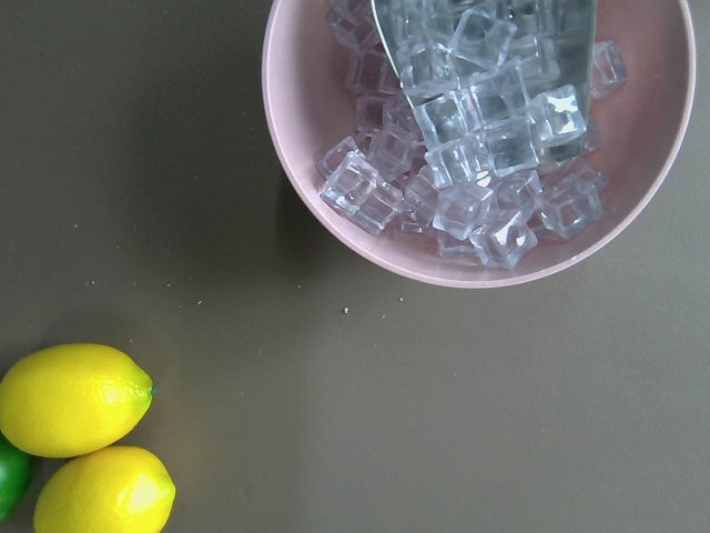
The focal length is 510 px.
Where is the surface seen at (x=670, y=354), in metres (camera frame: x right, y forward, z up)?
(0.209, 0.341, -0.060)

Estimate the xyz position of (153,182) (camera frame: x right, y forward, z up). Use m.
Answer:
(-0.136, 0.343, 0.055)

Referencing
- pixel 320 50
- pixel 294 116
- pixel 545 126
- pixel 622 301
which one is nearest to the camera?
pixel 545 126

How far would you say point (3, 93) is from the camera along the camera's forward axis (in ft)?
1.12

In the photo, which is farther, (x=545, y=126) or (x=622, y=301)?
(x=622, y=301)

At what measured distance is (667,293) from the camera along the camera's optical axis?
0.34 m

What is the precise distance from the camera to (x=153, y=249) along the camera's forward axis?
1.136ft

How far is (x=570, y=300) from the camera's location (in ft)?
1.12

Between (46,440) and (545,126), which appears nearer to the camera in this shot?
(545,126)

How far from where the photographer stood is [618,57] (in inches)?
10.83

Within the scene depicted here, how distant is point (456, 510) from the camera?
352mm

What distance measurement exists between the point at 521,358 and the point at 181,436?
9.40 inches

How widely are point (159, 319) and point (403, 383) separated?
0.17 metres

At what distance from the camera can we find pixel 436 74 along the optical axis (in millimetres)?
251

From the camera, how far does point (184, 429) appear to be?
0.35 m

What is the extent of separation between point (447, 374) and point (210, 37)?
274 millimetres

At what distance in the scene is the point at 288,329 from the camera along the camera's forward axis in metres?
0.35

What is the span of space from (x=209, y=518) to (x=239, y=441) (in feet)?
0.19

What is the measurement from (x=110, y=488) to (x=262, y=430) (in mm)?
97

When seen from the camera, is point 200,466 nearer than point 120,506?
No

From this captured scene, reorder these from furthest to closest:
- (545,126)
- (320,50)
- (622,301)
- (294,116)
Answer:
1. (622,301)
2. (320,50)
3. (294,116)
4. (545,126)

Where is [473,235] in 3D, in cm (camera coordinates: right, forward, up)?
(6.0, 26.5, 1.5)

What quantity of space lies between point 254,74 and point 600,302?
0.898ft
